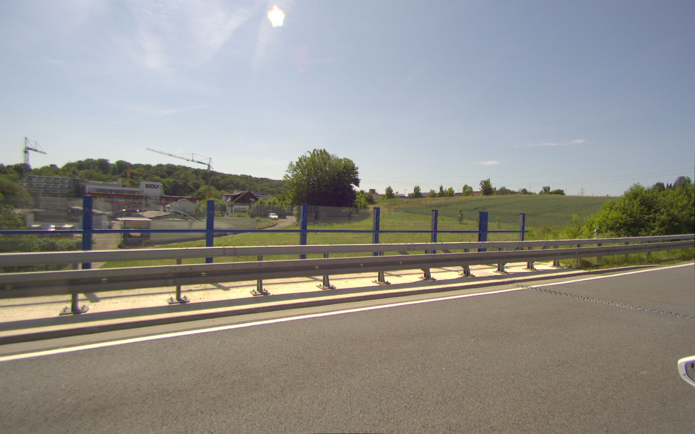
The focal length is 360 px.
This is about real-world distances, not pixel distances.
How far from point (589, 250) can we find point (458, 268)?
546 cm

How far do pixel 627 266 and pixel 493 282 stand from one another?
630 centimetres

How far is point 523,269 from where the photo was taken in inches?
382

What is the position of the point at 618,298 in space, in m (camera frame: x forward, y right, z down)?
(6.79, 5.11, 1.44)

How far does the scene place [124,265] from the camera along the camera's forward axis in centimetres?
511

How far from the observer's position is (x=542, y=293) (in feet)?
23.6

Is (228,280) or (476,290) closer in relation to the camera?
(228,280)

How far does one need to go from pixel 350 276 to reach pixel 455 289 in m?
2.23

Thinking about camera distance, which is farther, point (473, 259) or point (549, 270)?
point (549, 270)

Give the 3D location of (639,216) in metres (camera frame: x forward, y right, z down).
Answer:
(40.49, 32.83, -0.32)

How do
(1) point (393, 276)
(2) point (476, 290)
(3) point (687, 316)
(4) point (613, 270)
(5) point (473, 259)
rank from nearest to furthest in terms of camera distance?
(3) point (687, 316), (2) point (476, 290), (1) point (393, 276), (5) point (473, 259), (4) point (613, 270)

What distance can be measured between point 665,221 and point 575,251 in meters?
40.2

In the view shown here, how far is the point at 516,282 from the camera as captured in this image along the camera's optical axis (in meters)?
8.46

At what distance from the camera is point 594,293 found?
284 inches

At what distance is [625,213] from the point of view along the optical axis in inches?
1651

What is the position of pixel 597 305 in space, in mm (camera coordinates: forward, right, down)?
(6327, 4386, 1461)

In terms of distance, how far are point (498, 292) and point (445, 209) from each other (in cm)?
7219

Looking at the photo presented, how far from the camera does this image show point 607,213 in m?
41.8

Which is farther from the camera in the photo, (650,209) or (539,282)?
(650,209)

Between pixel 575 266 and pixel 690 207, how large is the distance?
4644 centimetres

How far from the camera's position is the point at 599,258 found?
12.0 meters

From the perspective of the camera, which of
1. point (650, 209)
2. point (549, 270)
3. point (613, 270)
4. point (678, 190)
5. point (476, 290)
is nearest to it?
point (476, 290)

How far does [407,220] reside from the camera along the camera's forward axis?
71269 millimetres
